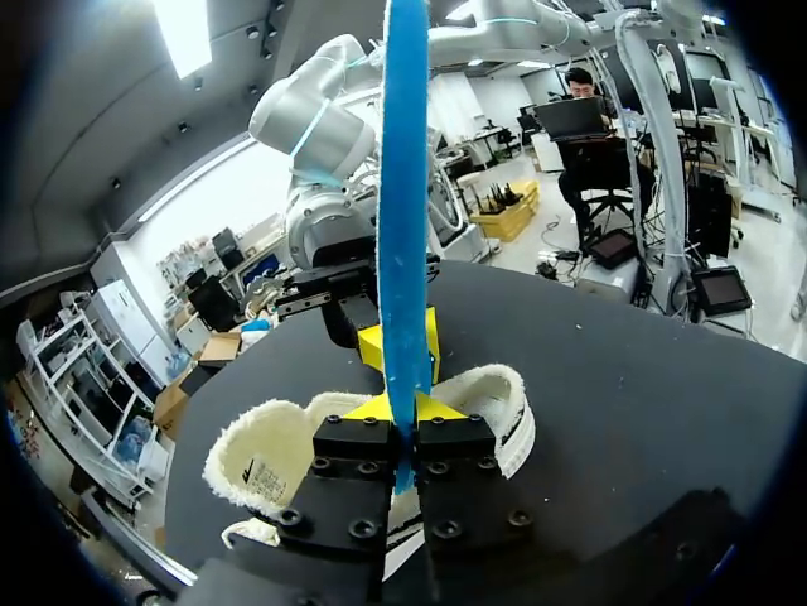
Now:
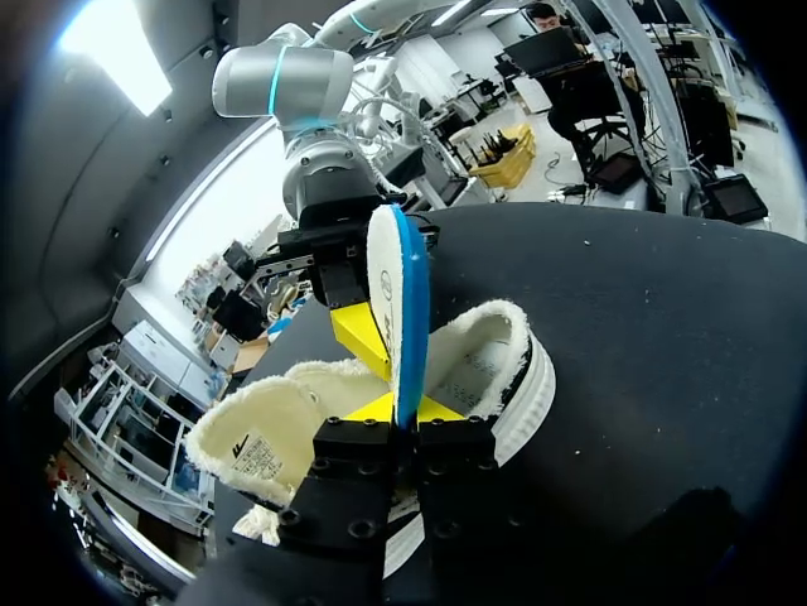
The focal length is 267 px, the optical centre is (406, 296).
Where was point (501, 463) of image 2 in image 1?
hidden
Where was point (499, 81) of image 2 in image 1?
[518, 133]
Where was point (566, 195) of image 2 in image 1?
[559, 258]
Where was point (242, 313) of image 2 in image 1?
[217, 301]
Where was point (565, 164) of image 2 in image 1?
[563, 228]
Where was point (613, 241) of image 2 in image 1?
[601, 330]
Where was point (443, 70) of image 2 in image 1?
[467, 110]
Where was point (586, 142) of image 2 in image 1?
[589, 210]
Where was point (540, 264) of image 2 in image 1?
[535, 338]
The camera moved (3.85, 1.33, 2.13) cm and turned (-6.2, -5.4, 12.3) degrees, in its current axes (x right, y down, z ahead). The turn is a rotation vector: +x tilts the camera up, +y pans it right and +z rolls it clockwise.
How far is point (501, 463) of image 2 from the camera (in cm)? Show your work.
Match in image 1: hidden, so can't triangulate
Estimated depth ≈ 12.2 cm
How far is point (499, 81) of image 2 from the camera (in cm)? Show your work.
Match in image 1: (518, 133)
Lens distortion: too large to triangulate
Estimated depth ≈ 445.3 cm
